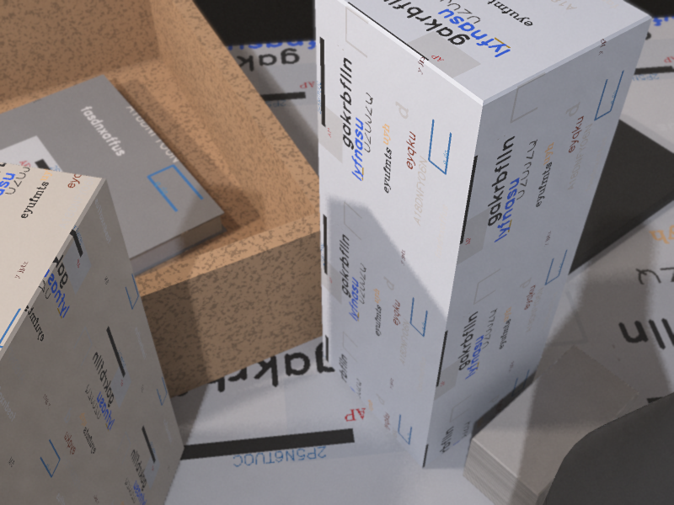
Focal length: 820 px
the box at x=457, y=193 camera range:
0.23 metres
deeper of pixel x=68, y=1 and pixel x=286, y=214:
Pixel x=68, y=1
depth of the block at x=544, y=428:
0.33 metres
